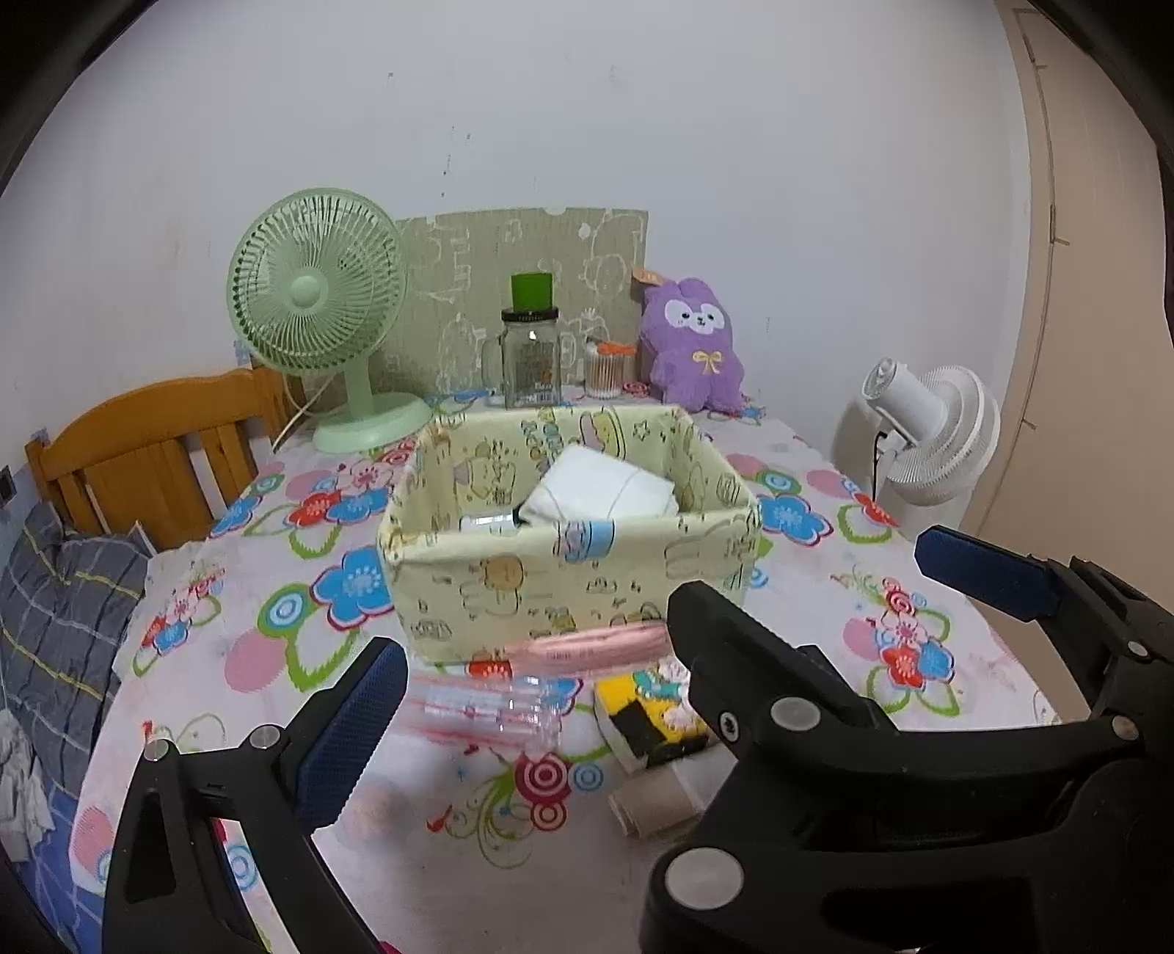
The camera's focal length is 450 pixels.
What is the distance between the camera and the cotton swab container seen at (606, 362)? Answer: about 60.6cm
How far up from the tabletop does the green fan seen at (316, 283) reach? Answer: about 30.1cm
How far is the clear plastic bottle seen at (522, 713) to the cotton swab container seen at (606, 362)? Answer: about 50.6cm
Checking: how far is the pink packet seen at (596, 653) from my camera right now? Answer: about 23.2cm
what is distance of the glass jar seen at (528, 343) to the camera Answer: about 51.9cm
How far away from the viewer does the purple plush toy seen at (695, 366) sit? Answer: about 57.2cm
